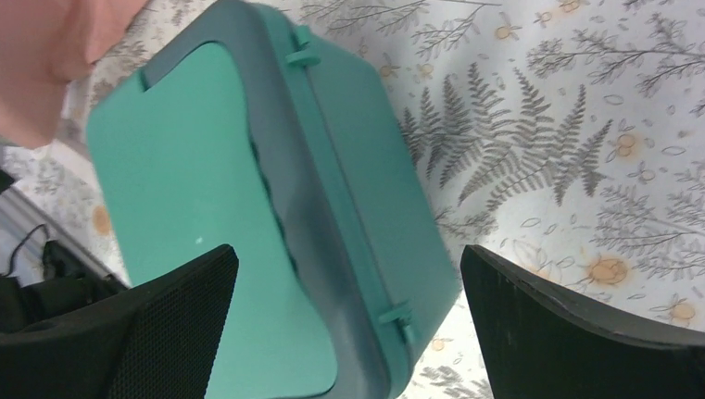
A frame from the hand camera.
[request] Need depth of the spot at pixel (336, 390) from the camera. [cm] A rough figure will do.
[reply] 18 cm
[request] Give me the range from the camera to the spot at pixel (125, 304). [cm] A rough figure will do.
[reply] 9 cm
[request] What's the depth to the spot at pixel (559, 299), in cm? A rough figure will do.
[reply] 9 cm
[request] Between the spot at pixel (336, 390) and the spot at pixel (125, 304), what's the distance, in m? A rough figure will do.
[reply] 0.12 m
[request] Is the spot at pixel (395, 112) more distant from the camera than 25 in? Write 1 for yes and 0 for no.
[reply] 0
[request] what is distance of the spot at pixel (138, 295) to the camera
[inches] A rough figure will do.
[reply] 4 in
